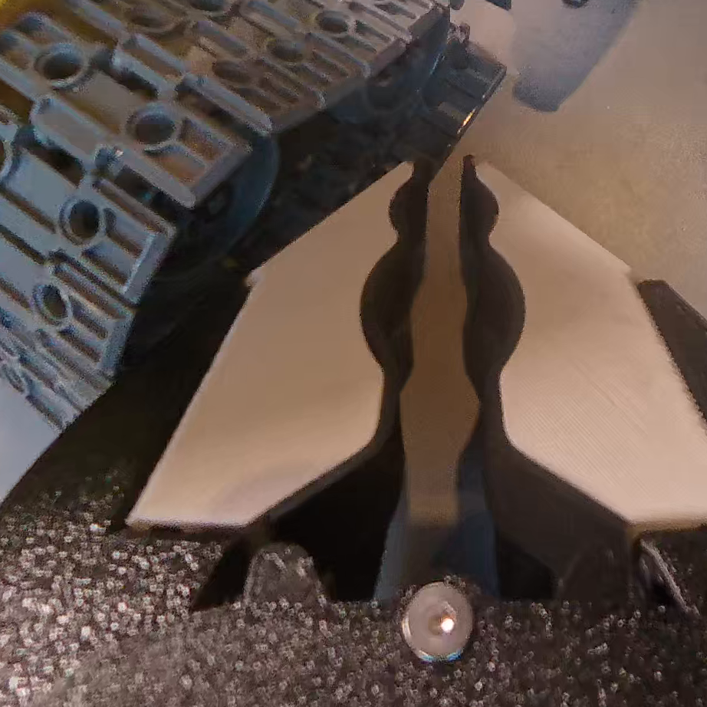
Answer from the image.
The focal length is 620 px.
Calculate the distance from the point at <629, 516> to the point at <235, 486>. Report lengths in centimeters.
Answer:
Best guess: 4.2 cm.
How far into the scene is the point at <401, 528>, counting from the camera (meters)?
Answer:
It's roughly 0.150 m from the lens.
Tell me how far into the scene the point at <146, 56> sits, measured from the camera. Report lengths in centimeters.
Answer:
8.2 cm, roughly.
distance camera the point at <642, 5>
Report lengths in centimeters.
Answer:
About 13.6 cm from the camera.
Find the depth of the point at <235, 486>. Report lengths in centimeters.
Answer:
7.4 cm or so.
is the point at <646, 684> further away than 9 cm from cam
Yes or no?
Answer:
no
